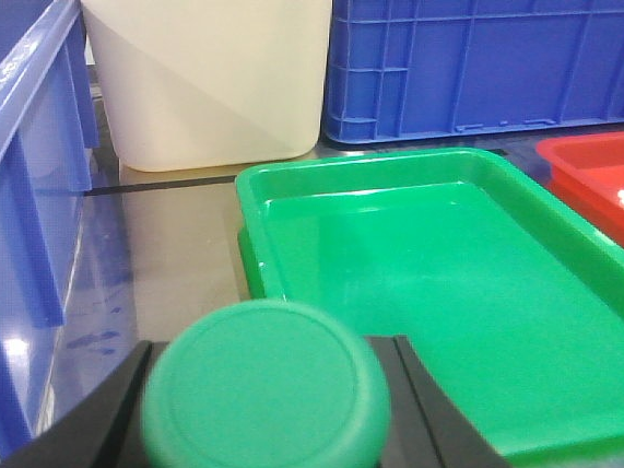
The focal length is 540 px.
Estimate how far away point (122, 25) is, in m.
0.467
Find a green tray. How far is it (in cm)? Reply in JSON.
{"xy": [439, 246], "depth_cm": 44.2}
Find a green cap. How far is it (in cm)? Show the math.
Position in the image: (267, 405)
Edge pixels: (142, 412), (389, 412)
Size in the image = 389 - 142 = 247 px
Actual size ≈ 3.4 cm
Distance from the camera = focal length · actual size / size in the image = 540 · 3.4 / 247 = 7.4 cm
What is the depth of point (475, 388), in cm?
31.6
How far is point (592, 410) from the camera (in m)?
0.304
